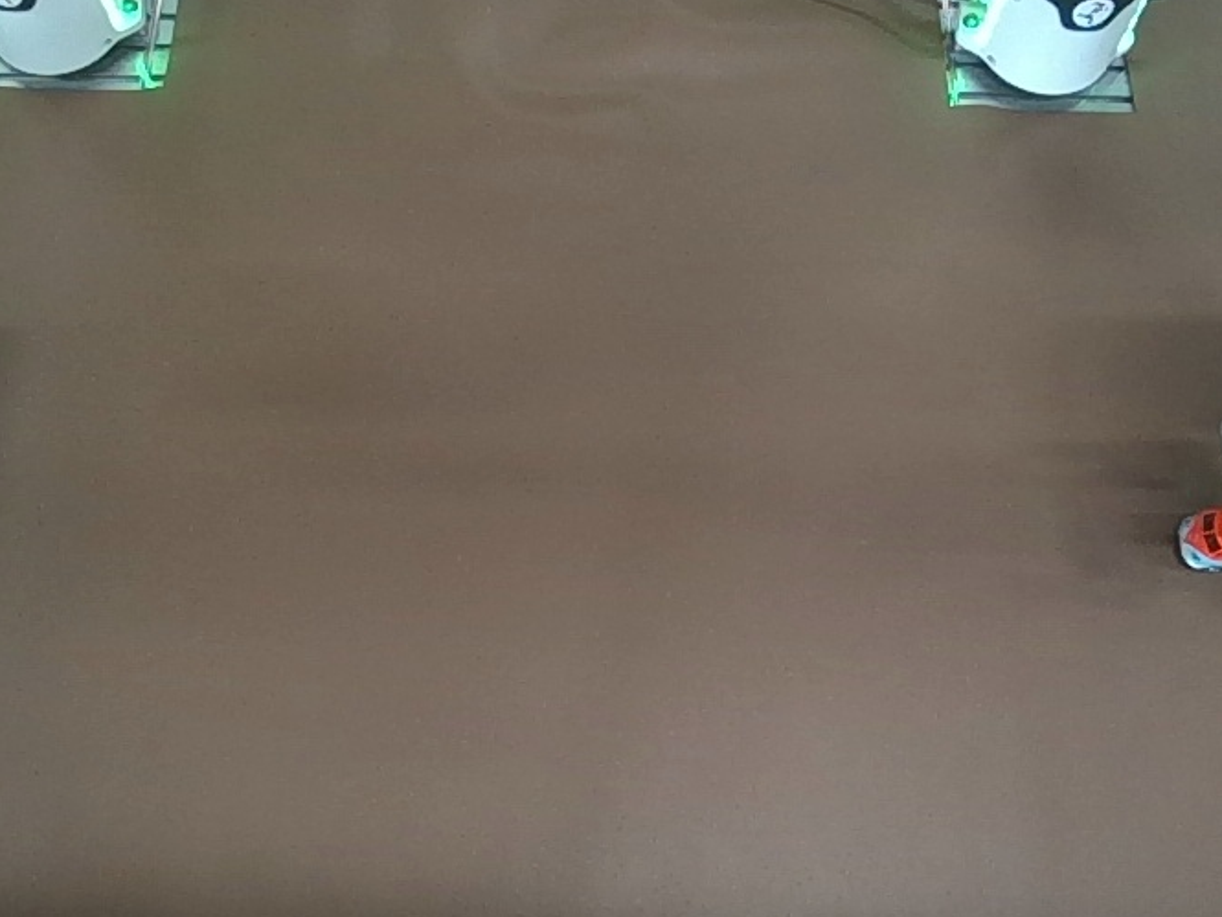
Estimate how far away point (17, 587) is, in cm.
108.3
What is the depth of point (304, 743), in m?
1.037
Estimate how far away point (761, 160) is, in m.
1.217
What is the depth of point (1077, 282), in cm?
118.1
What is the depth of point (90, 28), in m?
1.233
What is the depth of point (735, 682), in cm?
105.2
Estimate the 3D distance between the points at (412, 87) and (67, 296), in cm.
40.8
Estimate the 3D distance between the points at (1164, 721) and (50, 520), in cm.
100.9
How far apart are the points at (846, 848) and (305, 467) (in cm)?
58.6
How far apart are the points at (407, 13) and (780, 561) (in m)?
0.695
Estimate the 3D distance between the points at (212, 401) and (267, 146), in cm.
28.6
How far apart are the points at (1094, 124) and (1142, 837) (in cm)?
71.0
